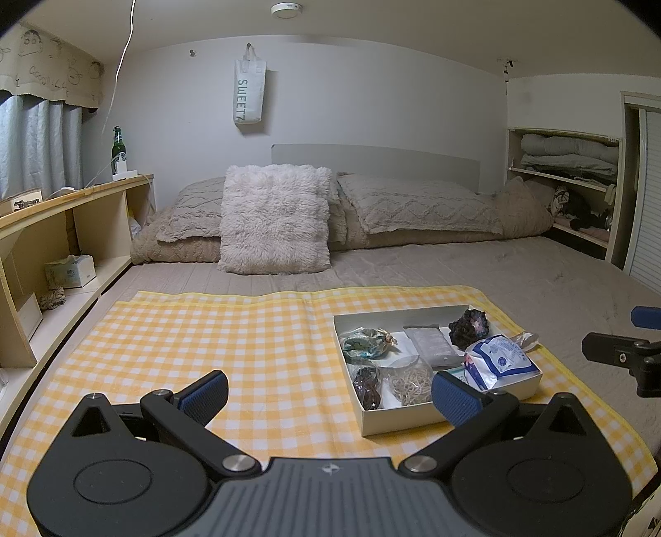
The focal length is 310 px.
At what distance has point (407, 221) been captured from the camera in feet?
3.776

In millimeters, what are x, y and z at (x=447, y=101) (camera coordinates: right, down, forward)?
(632, -1075, 1312)

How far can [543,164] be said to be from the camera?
4.234ft

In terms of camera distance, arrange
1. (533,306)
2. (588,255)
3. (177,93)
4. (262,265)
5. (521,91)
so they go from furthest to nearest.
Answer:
(521,91) → (588,255) → (177,93) → (262,265) → (533,306)

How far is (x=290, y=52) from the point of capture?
1053 mm

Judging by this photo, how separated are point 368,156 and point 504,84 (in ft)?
3.526

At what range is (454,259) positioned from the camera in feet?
3.484

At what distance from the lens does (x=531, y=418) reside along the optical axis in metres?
0.080

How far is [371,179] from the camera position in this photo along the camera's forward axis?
1264mm

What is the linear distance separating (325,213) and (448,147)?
97.1 cm

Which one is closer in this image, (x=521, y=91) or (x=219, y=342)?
(x=219, y=342)

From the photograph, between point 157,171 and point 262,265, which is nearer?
point 262,265

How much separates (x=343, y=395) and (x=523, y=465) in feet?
1.425

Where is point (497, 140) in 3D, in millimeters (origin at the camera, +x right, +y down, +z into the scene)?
(1004, -972, 1466)

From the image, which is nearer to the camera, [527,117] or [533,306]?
[533,306]

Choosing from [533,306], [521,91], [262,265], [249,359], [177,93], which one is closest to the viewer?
[249,359]

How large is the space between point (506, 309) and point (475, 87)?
140.7 centimetres

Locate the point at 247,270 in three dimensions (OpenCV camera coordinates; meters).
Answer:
(-0.256, -0.098, 0.932)

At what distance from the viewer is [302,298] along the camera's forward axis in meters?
0.779

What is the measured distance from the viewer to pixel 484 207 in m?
1.248

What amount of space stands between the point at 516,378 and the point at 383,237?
835 mm

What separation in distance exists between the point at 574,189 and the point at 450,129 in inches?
32.43

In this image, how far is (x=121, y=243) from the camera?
3.065ft
